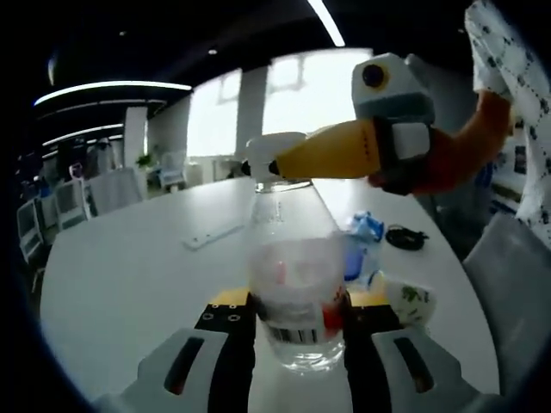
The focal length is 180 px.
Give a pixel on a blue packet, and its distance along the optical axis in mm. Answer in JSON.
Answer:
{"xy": [365, 225], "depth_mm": 420}

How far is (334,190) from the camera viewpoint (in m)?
0.968

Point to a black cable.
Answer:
[405, 237]

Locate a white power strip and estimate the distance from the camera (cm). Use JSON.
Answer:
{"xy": [213, 237], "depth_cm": 40.1}

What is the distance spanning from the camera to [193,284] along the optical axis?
0.243 m

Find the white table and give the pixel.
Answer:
(129, 267)

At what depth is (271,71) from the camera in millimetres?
2424

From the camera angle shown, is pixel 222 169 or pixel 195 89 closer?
pixel 222 169

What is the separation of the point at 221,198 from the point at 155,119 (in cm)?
596.0

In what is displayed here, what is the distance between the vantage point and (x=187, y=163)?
2738mm

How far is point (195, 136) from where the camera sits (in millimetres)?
3501

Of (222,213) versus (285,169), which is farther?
(222,213)

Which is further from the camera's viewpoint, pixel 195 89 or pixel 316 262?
pixel 195 89

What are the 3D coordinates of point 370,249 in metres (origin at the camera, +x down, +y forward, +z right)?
(0.079, 0.362, 0.167)

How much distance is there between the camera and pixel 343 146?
0.070 meters

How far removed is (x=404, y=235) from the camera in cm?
42.2

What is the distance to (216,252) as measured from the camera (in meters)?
0.340

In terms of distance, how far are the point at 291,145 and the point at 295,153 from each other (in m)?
0.012

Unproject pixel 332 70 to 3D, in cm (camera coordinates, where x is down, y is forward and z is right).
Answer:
(-209.7, 204.9, 58.7)

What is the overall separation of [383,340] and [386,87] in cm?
17.4

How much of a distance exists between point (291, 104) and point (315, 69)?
2.347 ft

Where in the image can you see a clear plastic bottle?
[297,267]
